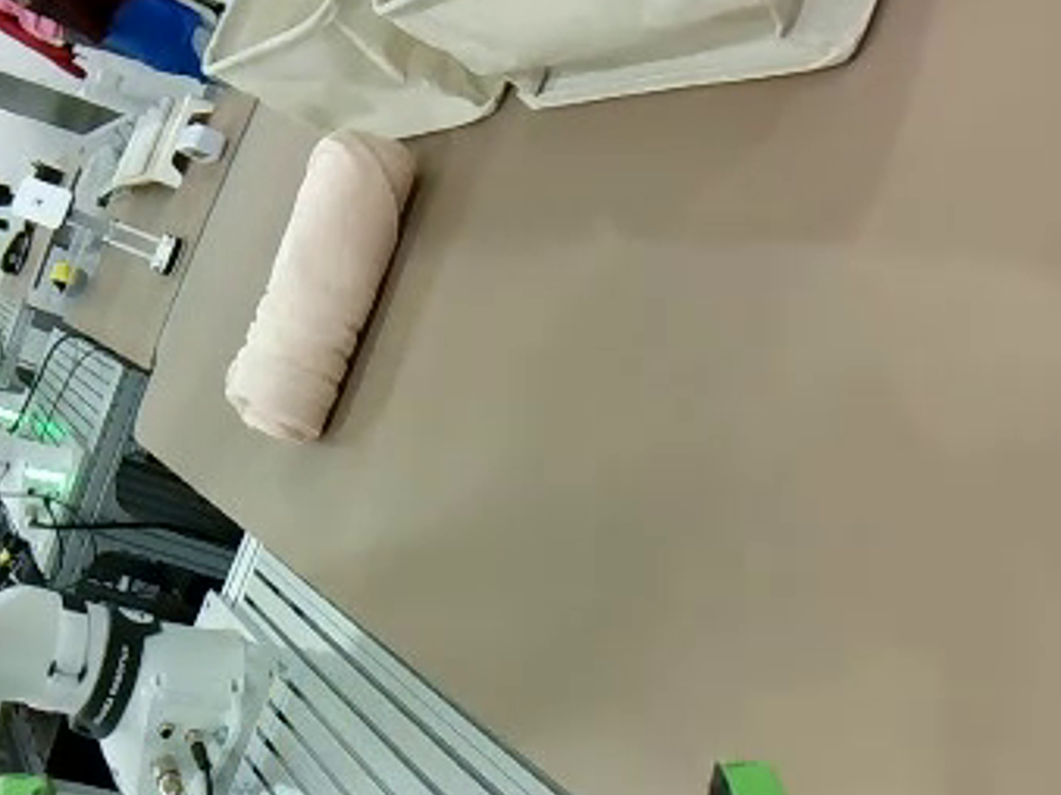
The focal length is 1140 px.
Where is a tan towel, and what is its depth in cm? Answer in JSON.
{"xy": [286, 374], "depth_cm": 74.3}
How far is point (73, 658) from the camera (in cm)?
101.5
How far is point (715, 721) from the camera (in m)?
0.406
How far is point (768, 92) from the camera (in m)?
0.479
